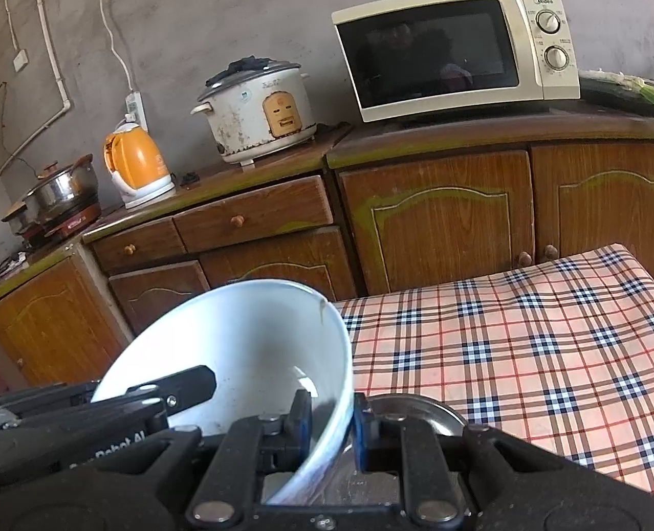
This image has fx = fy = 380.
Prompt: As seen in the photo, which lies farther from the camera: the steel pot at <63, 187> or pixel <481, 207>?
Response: the steel pot at <63, 187>

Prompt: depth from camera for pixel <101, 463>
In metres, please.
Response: 0.062 metres

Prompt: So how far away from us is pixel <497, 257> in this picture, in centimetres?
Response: 72.0 centimetres

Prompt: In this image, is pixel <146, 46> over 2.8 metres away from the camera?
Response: no

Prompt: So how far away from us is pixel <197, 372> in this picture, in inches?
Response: 6.5 inches

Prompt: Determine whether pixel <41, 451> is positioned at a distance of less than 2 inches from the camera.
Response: no

